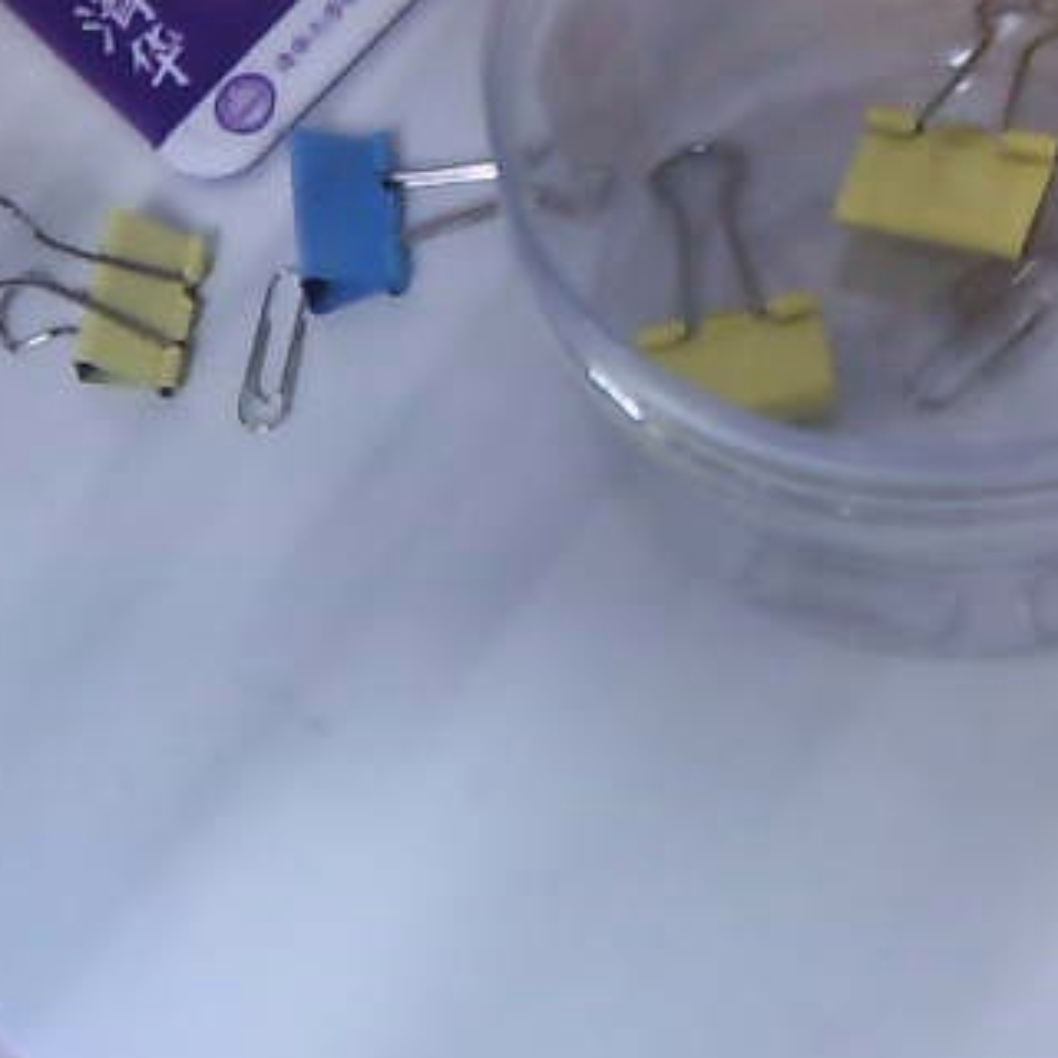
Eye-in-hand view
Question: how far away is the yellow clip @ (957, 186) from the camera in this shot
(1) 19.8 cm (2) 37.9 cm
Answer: (1)

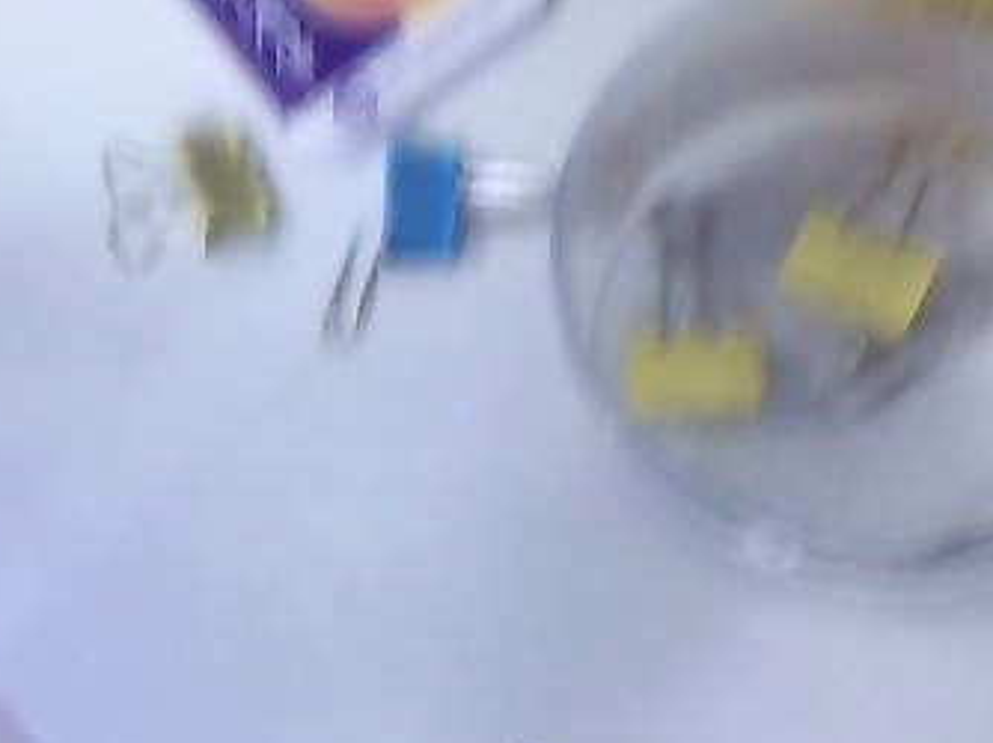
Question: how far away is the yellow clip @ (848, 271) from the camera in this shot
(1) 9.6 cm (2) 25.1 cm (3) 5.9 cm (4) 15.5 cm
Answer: (2)

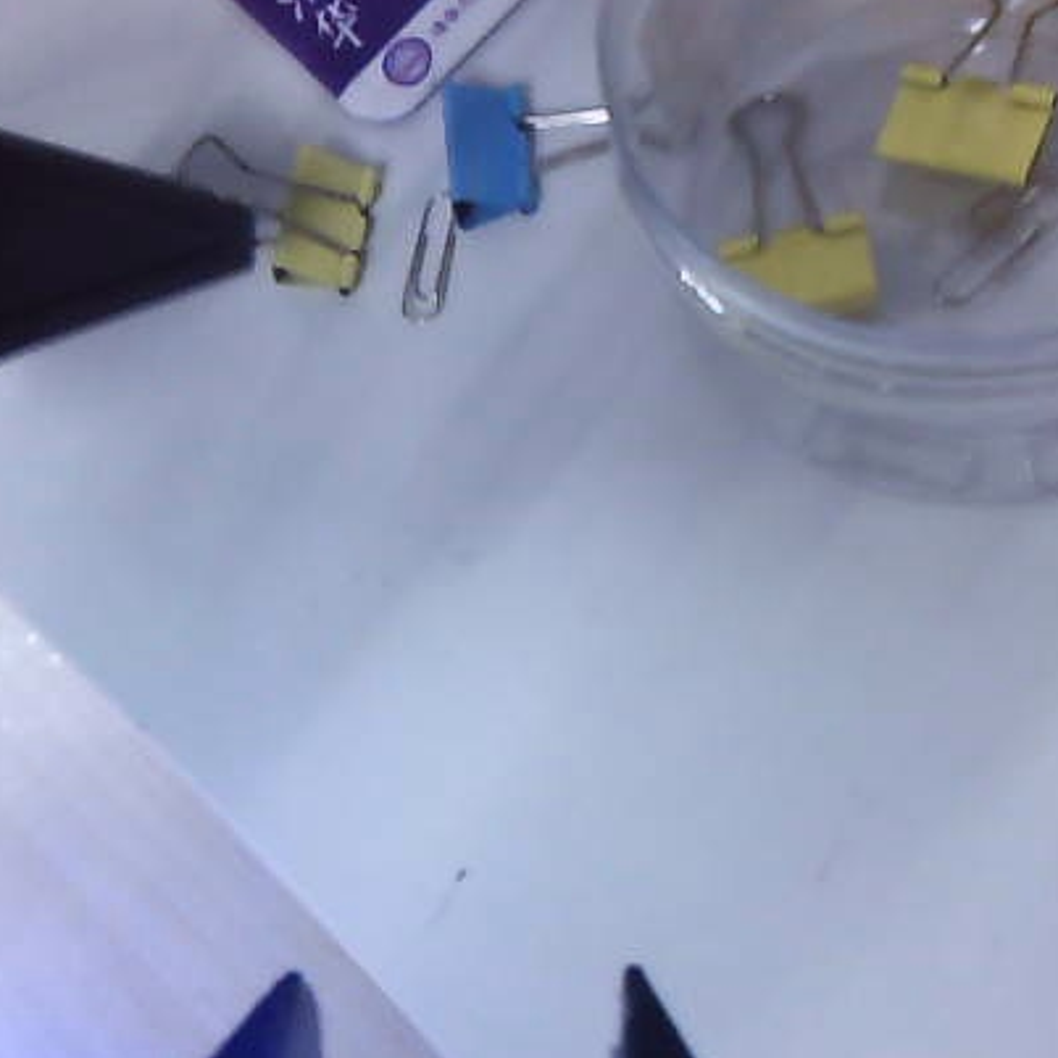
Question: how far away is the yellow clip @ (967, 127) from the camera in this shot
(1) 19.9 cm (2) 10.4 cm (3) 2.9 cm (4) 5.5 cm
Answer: (1)

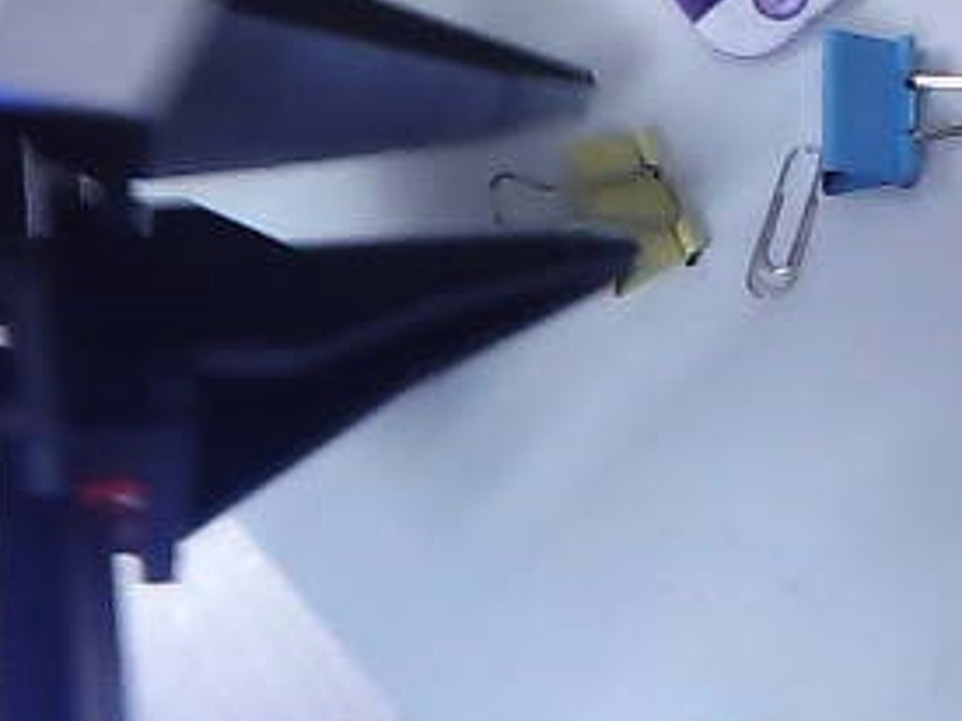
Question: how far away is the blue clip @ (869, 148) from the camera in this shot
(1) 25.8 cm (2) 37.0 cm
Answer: (1)

